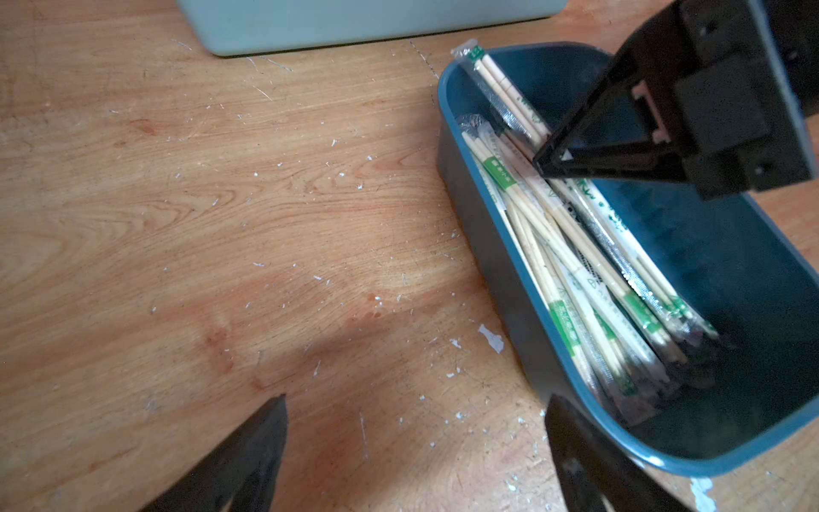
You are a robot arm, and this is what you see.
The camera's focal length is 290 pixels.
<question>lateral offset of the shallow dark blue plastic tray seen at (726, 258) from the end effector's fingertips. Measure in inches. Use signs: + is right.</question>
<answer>+8</answer>
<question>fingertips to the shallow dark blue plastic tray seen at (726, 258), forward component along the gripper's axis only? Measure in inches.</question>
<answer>4</answer>
